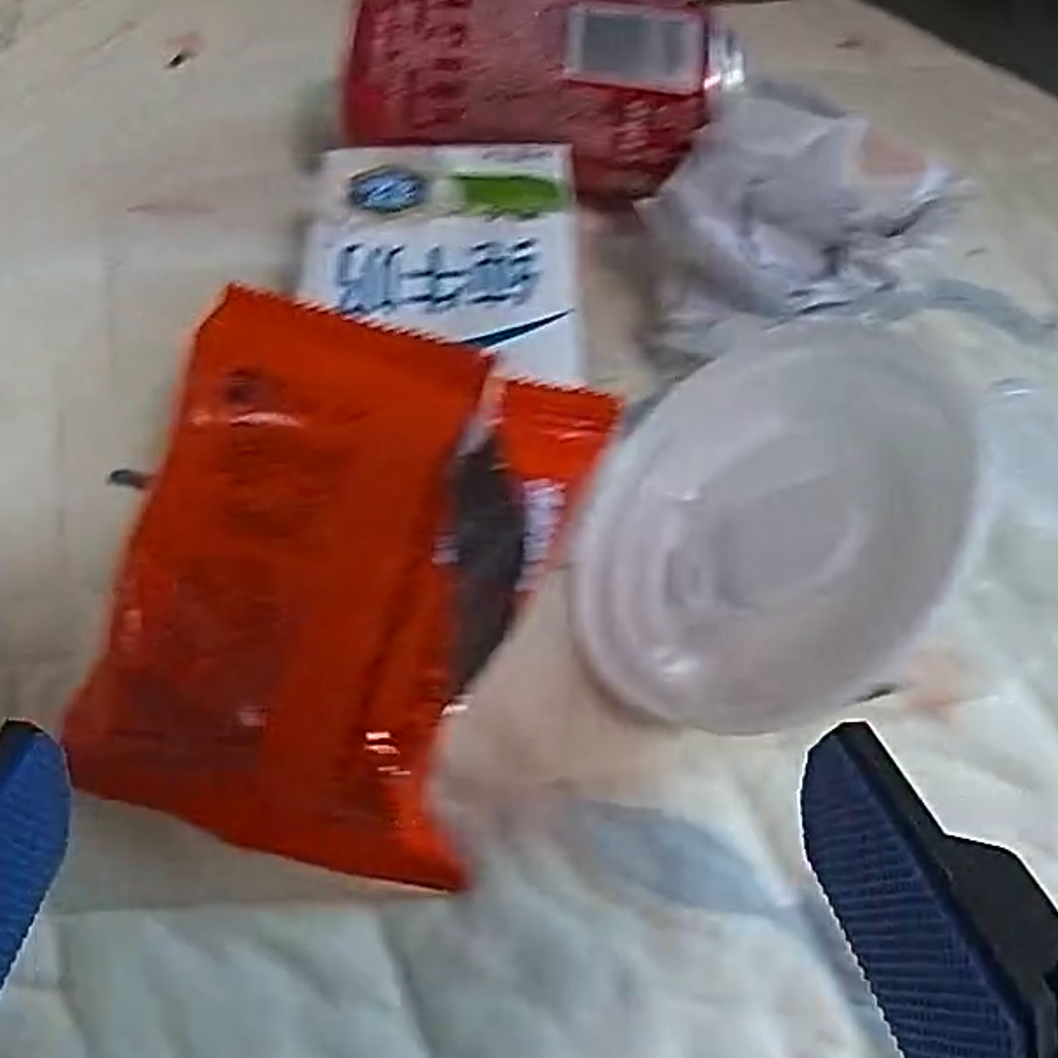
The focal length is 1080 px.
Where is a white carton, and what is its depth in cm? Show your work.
Location: (446, 267)
Edge pixels: (298, 264), (578, 264)
Size in pixels = 578 − 298 = 280 px
Physical size ≈ 6.5 cm
Depth = focal length × physical size ÷ size in pixels = 1080 × 6.5 ÷ 280 = 25.1 cm
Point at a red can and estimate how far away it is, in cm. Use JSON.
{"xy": [533, 84], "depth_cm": 28.3}
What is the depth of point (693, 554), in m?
0.229
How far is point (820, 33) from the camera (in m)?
0.418
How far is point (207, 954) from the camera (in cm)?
18.5
